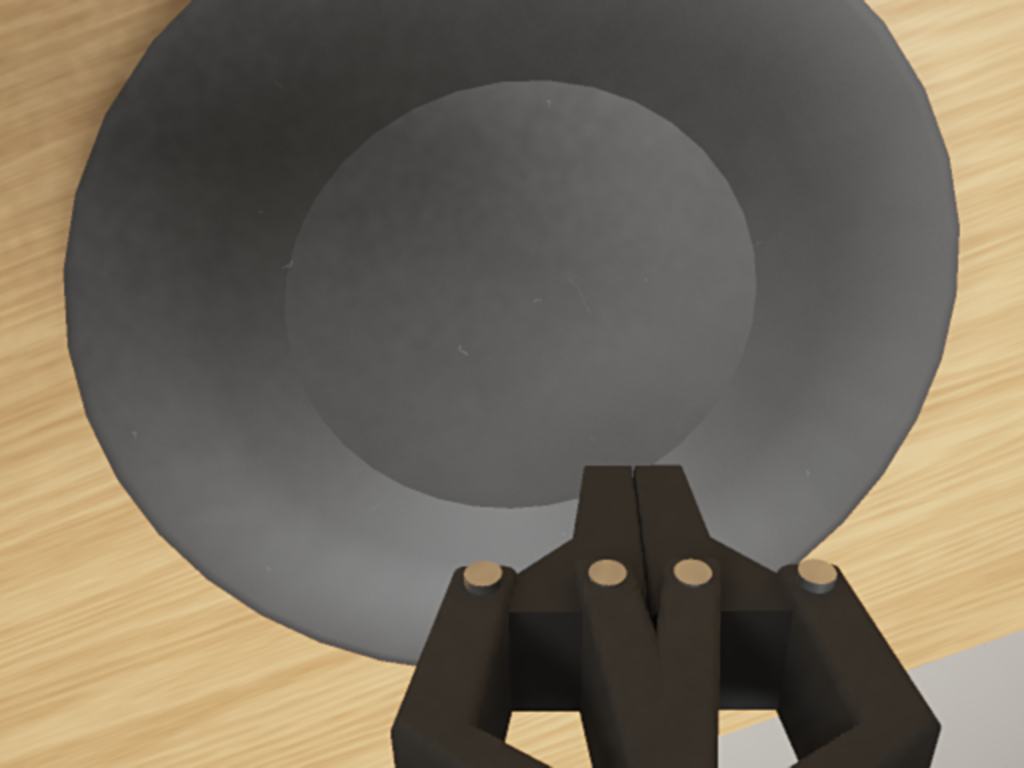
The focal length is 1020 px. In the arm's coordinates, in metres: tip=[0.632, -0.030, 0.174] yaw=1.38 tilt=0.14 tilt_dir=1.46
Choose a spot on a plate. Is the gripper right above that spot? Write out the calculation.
Plate: at (501, 284)
Where the gripper would land: (540, 242)
Error right in the picture: about -0.009 m
Error up in the picture: about -0.010 m
Picture right, in the arm's axes = (cos(yaw), sin(yaw)) = (cos(1.38), sin(1.38)) = (0.190, 0.982)
Picture up, in the arm's axes = (-sin(yaw), cos(yaw)) = (-0.982, 0.190)
Move = error right * picture right + error up * picture up = -0.009 * (0.190, 0.982) + (-0.010) * (-0.982, 0.190) = (0.008, -0.011) m
Goal = tip + move = (0.632, -0.030) + (0.008, -0.011) = (0.640, -0.041) m
Distance to move = sqrt(0.008^2 + (-0.011)^2) = 0.014 m
Lined up (within 0.02 m)? 0.014 < 0.02, so yes
